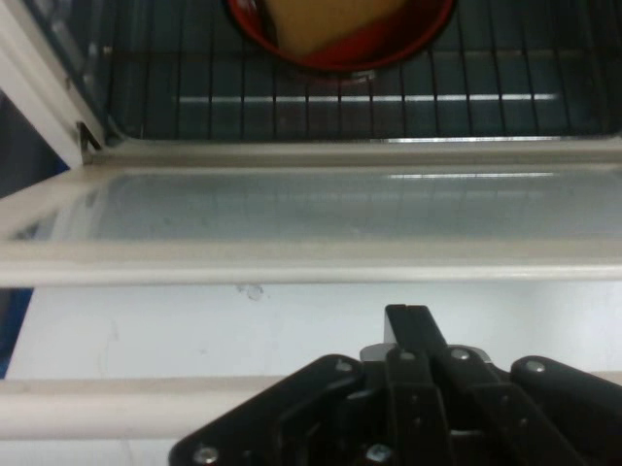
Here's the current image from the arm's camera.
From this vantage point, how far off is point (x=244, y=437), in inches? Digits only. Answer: 4.2
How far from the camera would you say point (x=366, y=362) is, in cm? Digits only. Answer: 13.8
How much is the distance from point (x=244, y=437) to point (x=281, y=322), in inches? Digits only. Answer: 11.9
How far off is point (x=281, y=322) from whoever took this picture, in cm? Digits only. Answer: 40.7
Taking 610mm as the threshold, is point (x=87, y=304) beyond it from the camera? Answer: no
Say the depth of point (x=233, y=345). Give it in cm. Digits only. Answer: 40.2
